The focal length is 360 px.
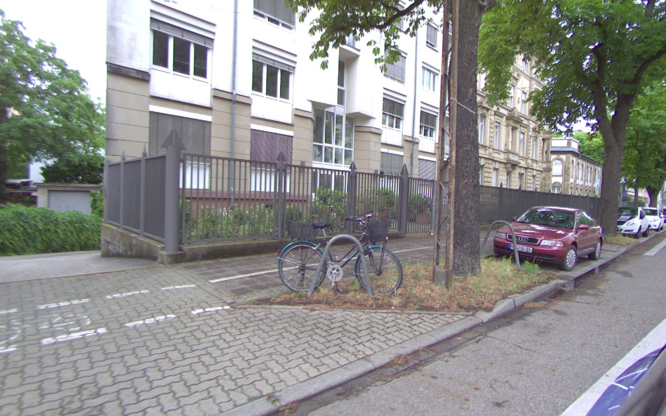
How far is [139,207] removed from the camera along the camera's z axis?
27.6 feet

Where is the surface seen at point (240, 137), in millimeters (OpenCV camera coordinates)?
(-3635, -2657, 14077)

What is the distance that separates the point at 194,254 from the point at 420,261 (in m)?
4.62

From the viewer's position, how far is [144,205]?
810 centimetres

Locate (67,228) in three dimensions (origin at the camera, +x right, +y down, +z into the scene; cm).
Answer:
(-1200, 88, 1633)

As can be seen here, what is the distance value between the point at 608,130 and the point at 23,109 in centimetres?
3065

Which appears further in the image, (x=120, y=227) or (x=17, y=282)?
(x=120, y=227)

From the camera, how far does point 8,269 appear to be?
6.16m

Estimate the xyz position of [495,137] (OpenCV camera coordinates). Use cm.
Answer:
(1366, -573, 3025)

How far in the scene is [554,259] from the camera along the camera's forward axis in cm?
810

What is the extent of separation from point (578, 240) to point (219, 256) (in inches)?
324

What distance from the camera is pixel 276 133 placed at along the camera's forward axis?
1532 cm

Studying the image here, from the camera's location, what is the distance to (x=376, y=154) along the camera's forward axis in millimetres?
19775

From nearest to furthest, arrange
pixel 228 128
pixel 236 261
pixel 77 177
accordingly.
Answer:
pixel 236 261
pixel 228 128
pixel 77 177

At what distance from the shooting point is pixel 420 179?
12.5 metres

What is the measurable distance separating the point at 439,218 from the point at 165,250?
5011 mm

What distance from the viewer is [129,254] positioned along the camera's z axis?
8.48 metres

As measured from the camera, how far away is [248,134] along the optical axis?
58.0 ft

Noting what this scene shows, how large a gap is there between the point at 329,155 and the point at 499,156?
1732 centimetres

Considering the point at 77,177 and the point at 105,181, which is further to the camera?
the point at 77,177

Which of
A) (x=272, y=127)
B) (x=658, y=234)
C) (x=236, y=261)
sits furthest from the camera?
(x=658, y=234)

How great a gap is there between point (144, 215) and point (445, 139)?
6613 mm

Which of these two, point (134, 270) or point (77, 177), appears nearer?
point (134, 270)
